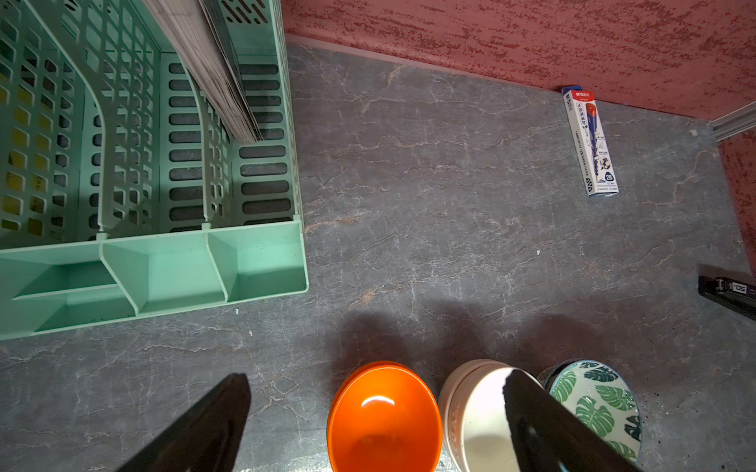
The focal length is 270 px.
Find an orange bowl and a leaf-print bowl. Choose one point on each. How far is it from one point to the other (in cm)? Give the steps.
Orange bowl: pixel (384, 418), depth ~ 29.6 cm
Leaf-print bowl: pixel (586, 386), depth ~ 33.9 cm
Gap across the image ~ 26.1 cm
Depth gap = 33.9 - 29.6 = 4.3 cm
Total distance = sqrt(gap across the image**2 + depth gap**2) = sqrt(26.1**2 + 4.3**2) = 26.5 cm
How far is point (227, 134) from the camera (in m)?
0.323
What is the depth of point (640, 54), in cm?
43.6
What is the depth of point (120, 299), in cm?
27.9
